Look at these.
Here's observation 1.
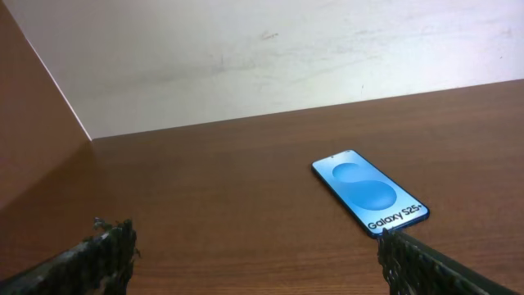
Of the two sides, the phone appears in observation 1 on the right.
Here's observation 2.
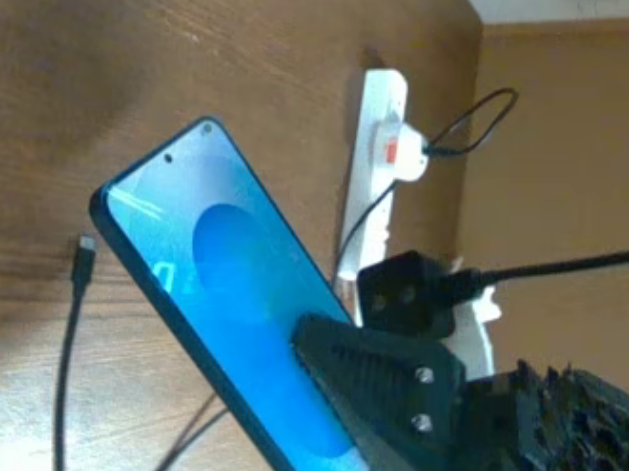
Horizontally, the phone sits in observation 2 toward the left.
